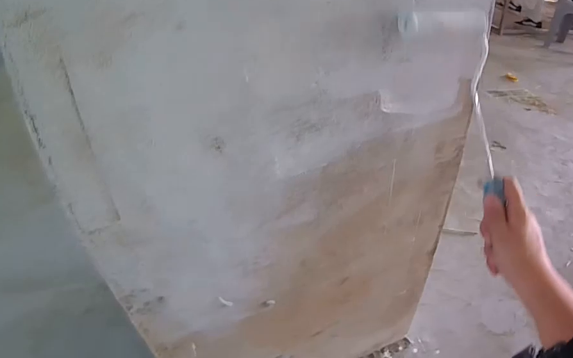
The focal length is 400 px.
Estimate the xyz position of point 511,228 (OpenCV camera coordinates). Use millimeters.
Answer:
(222, 48, 344)

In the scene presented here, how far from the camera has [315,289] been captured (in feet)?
1.93

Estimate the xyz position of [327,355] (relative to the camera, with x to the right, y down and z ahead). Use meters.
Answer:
(0.080, 0.362, 0.750)

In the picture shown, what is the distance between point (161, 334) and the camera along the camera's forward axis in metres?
0.53

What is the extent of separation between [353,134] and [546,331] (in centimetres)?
29.2

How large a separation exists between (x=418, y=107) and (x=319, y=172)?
0.453 ft

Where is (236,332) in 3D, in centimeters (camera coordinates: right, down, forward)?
(-8.2, 23.9, 58.5)

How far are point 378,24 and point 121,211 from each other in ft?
1.05

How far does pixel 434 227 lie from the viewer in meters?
0.60

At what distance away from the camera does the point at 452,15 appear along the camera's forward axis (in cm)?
37.2

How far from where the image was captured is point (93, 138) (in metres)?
0.33

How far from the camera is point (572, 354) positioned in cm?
27.0

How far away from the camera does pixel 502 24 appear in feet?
8.70

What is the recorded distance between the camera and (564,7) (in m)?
2.28

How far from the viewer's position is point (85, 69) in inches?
11.44
